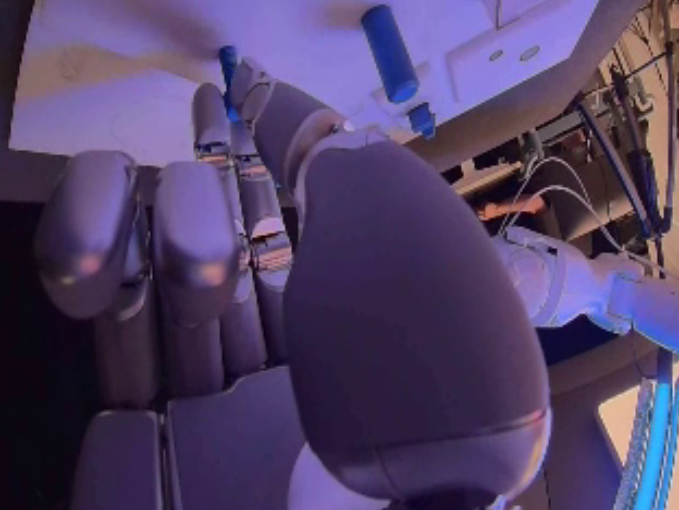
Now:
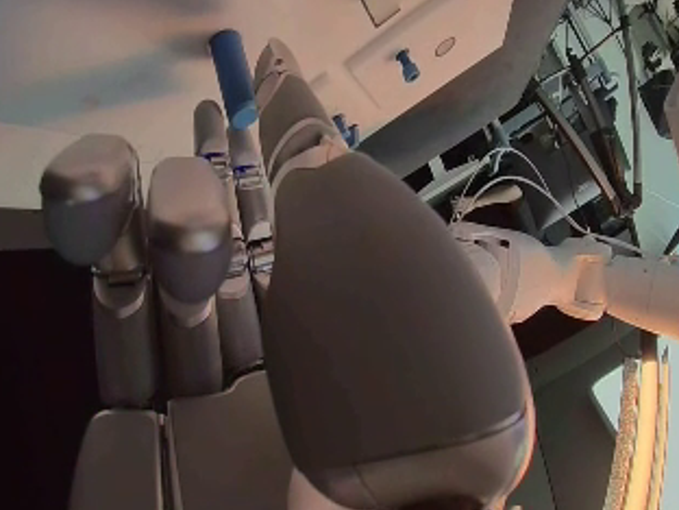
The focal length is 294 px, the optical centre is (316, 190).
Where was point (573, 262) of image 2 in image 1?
[607, 276]
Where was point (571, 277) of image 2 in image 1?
[604, 290]
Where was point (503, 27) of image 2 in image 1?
[575, 42]
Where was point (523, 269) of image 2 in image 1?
[566, 276]
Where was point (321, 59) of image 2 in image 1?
[428, 49]
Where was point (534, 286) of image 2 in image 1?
[571, 294]
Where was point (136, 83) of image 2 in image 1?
[272, 39]
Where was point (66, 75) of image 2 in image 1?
[206, 14]
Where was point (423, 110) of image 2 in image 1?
[487, 108]
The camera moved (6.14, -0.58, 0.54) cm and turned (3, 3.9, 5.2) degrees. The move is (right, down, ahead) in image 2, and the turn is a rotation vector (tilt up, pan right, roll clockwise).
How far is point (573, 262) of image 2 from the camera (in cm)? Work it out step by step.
Match in image 1: (607, 276)
Lens distortion: too large to triangulate
Depth ≈ 38.7 cm
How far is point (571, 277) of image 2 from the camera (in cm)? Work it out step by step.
Match in image 1: (604, 290)
Lens distortion: too large to triangulate
Depth ≈ 38.3 cm
